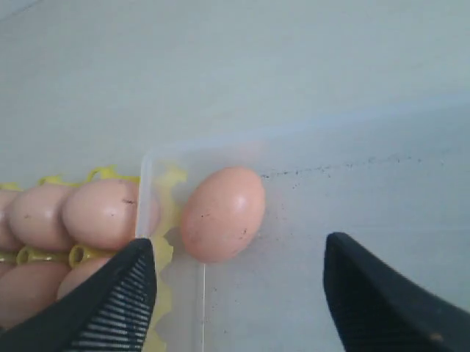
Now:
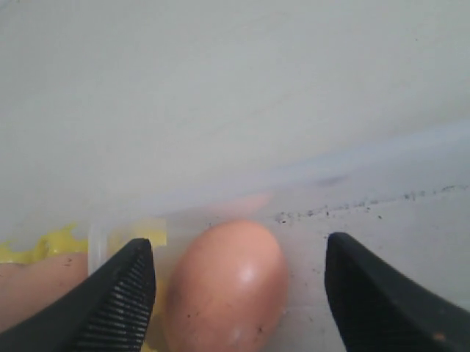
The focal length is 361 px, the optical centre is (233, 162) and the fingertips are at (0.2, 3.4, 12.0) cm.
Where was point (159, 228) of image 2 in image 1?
[183, 169]
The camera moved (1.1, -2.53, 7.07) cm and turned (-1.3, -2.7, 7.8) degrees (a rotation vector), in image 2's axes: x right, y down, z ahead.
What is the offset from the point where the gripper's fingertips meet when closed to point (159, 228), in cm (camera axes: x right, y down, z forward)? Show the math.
Match in image 1: (183, 169)
Lens distortion: small
Corrected for the turn = (183, 169) rotated by (1.3, 2.7, -7.8) degrees = (201, 166)
Shift in y = 166 − 228 = -62 px
Pixels from centre = 166 − 162 = 4 px
Depth = (focal length × move down − pixels from centre × move ahead) / shift = (361 × (-2.53) − 4 × 7.07) / (-62) = (-913.33 − 28.28) / (-62) = -941.61 / (-62) = 15.2 cm
Right of the camera = (x − centre x) × depth / focal length = (159 − 233) × 15.2 / 361 = -3.1 cm
Down from the camera = (y − centre y) × depth / focal length = (228 − 162) × 15.2 / 361 = 2.8 cm
From the fingertips = (right, down, depth) − fingertips = (-3.1, 2.8, 15.2) − (0.2, 3.4, 12.0) = (-3.3, -0.6, 3.2) cm
Between the fingers? no
